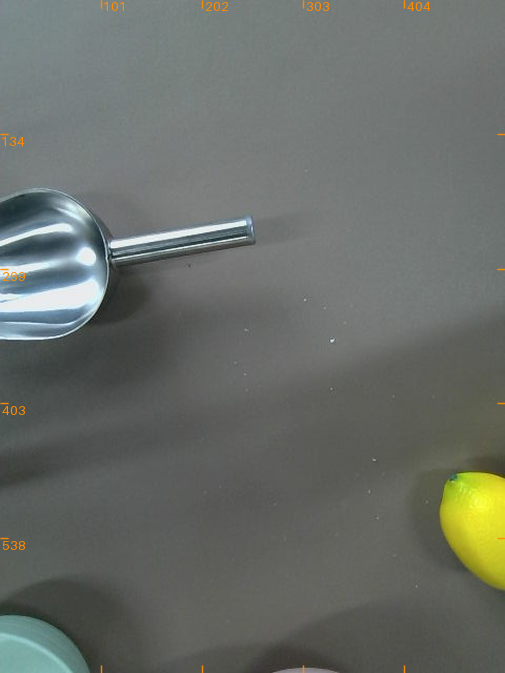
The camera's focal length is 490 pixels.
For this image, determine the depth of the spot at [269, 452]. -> around 37.0 centimeters
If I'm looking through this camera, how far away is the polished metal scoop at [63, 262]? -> around 33.7 centimeters
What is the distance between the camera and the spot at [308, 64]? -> around 35.9 centimeters
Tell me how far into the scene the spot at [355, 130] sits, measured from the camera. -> around 36.2 centimeters
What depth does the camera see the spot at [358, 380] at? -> around 37.0 centimeters
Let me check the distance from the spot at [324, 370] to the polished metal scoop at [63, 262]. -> around 20.4 centimeters
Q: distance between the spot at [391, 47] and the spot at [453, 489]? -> around 32.7 centimeters
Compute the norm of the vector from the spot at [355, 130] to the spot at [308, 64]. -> around 5.9 centimeters
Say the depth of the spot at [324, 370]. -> around 36.9 centimeters
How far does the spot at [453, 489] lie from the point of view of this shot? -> around 34.8 centimeters
